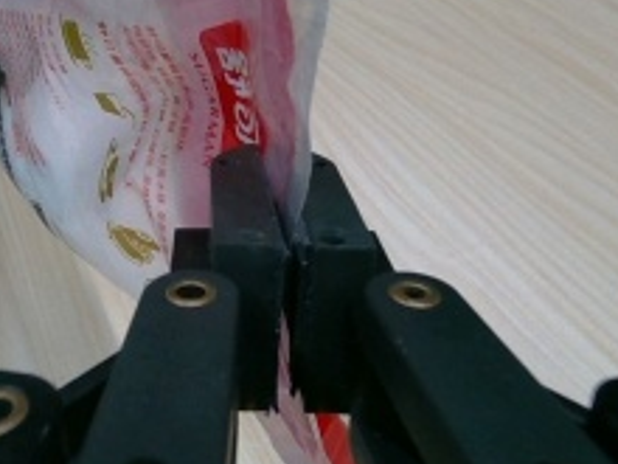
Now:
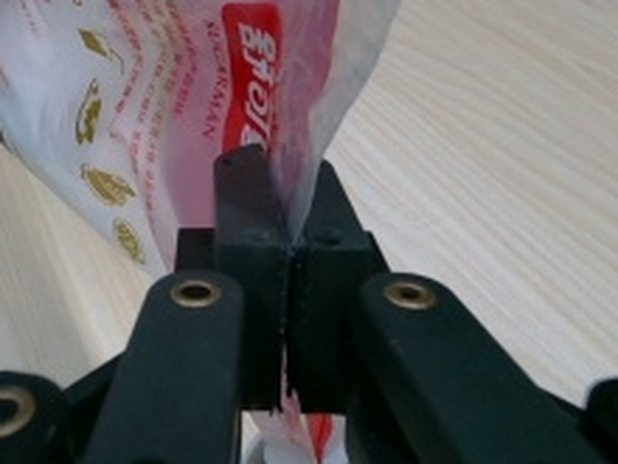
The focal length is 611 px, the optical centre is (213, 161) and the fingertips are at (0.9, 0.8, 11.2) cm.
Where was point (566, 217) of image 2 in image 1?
[608, 249]
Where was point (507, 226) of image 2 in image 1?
[544, 256]
